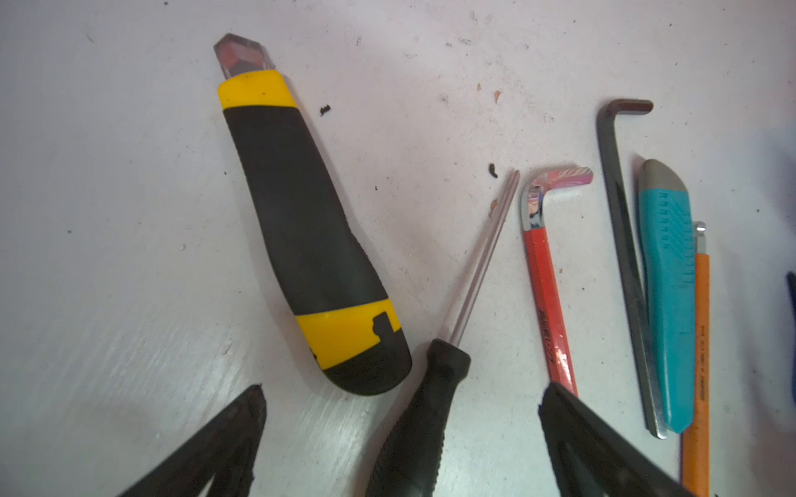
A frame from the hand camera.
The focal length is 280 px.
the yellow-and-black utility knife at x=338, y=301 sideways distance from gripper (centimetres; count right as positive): -2.4
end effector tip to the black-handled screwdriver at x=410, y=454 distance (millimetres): 37
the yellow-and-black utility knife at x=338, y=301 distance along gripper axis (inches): 1.3
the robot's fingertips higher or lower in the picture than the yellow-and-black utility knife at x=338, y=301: lower
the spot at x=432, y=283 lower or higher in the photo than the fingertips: higher
